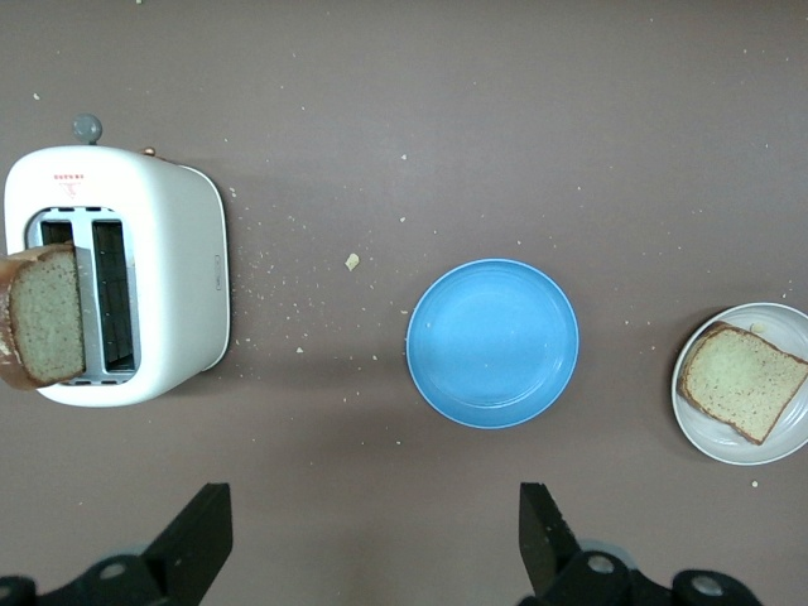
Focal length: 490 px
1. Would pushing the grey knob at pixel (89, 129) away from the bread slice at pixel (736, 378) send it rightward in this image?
No.
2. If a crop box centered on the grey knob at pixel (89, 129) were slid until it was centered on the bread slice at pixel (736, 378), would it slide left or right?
Right.
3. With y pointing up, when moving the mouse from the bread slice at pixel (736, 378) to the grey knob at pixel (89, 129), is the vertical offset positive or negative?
Positive.
